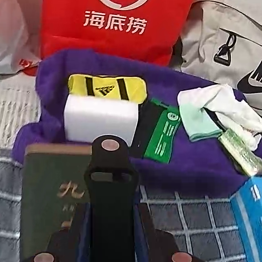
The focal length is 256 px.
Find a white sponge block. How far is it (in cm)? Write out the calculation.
Pixel: (101, 117)
Opposite edges: (63, 117), (136, 124)
Apparent span = √((136 − 63)² + (124 − 117)²) = 73 px
Real span ≈ 8.1 cm
Distance from the camera = focal length × real span / apparent span = 256 × 8.1 / 73 = 28.4 cm
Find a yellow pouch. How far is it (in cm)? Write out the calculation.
Pixel: (107, 86)
Opposite edges: (67, 84), (146, 91)
Apparent span = √((146 − 67)² + (91 − 84)²) = 79 px
Real span ≈ 11.0 cm
Distance from the camera = focal length × real span / apparent span = 256 × 11.0 / 79 = 35.6 cm
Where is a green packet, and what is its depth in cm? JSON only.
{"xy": [242, 152], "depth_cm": 30.6}
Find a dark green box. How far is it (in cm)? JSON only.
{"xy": [49, 198], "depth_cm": 19.3}
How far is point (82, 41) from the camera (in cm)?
38.5
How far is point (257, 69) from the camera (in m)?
0.409
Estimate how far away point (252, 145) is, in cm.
34.4
